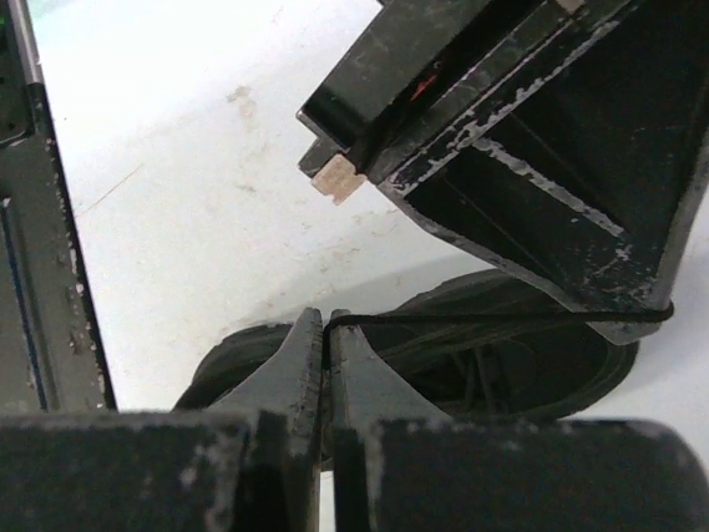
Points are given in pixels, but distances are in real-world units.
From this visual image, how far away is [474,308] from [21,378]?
374mm

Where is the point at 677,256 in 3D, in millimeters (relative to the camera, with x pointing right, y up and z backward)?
(70, 2, -119)

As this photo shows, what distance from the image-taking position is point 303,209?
38.6cm

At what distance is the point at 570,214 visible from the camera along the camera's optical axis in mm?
118

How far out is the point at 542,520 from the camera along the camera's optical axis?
0.031 metres

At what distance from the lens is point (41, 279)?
0.429 m

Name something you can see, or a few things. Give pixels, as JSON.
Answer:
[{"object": "thin black lace", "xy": [494, 318]}]

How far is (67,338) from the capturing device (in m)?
0.426

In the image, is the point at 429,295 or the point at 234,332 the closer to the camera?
the point at 429,295

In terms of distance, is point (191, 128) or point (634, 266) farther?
point (191, 128)

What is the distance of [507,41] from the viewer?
8.3 centimetres

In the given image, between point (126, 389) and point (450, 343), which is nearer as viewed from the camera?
point (450, 343)

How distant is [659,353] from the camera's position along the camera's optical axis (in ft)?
1.128

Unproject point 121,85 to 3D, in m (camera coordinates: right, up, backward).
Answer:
(-0.185, 0.144, -0.412)

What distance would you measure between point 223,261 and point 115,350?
119 millimetres

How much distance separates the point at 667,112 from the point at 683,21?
0.017m

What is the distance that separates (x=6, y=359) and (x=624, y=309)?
1.553 feet

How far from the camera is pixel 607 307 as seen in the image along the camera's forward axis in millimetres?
134
